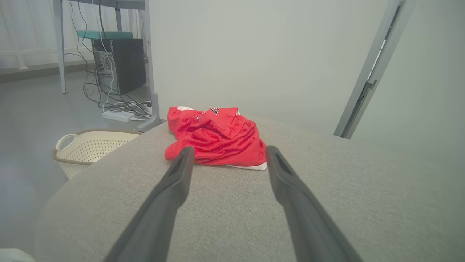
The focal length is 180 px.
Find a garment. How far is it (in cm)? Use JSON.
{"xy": [218, 136], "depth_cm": 32.4}
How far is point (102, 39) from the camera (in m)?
1.27
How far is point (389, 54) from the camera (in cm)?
60.4
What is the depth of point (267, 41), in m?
0.71
